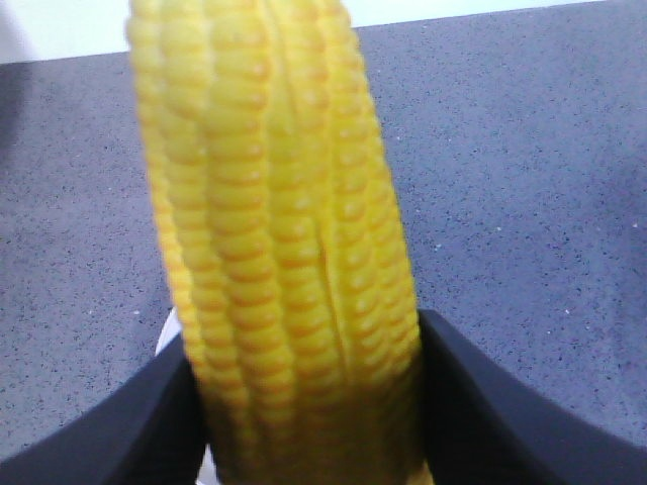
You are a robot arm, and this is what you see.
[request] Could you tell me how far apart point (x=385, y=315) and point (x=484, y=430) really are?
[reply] Roughly 25 mm.
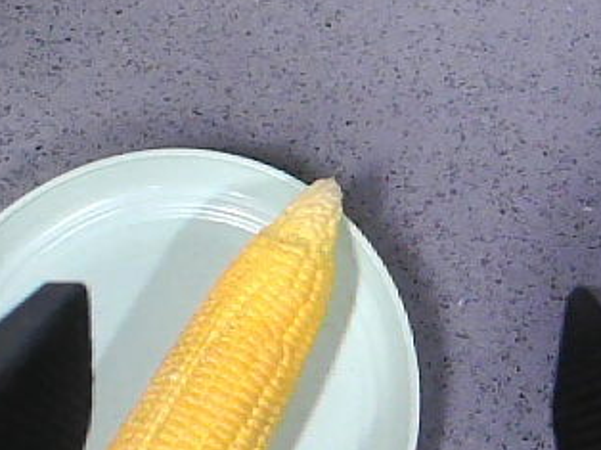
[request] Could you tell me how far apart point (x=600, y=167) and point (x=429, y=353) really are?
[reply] Roughly 113 mm.
